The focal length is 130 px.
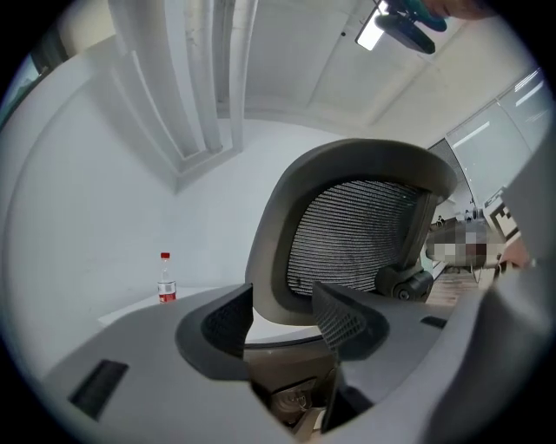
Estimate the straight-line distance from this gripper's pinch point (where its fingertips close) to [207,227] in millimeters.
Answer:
914

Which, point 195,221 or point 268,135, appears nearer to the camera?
point 195,221

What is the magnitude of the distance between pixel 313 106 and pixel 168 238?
2.603 meters

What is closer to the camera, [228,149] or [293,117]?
[228,149]

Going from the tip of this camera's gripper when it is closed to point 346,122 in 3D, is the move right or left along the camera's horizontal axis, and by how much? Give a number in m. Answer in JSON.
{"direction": "right", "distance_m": 1.177}

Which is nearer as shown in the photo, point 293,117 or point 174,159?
point 174,159

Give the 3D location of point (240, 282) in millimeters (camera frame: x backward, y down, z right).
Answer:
(-815, 421, -271)

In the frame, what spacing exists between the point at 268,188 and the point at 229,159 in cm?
44.3

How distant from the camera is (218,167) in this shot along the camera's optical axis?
3.253 ft

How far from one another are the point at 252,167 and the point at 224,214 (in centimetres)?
46.4

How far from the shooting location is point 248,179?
1.019 meters

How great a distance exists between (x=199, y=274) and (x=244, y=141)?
1191 mm

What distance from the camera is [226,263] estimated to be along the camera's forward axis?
82.6 centimetres

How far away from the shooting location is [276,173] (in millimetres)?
1092

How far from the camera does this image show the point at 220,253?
2.736 ft

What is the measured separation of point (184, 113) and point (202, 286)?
119.1cm

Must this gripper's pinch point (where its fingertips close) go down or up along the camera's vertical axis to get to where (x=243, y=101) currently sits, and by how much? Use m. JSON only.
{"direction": "up", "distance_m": 0.825}

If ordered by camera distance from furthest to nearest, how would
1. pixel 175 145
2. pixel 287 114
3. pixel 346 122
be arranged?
pixel 346 122 → pixel 287 114 → pixel 175 145

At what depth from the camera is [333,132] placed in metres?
1.750

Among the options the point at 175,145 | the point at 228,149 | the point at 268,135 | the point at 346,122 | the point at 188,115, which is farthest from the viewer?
the point at 346,122

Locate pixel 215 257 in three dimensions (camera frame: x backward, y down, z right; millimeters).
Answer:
(-818, 258, -444)

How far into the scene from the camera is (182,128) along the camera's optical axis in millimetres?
726

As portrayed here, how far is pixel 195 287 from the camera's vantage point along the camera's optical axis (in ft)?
2.355

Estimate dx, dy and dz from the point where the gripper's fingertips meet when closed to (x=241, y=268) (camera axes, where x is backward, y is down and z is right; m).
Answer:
(-0.729, 0.275, -0.274)

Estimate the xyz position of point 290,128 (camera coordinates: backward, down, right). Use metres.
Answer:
(-1.295, -1.034, 0.116)

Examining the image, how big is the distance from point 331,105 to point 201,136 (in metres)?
2.294

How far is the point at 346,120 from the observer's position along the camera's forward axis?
188.7 centimetres
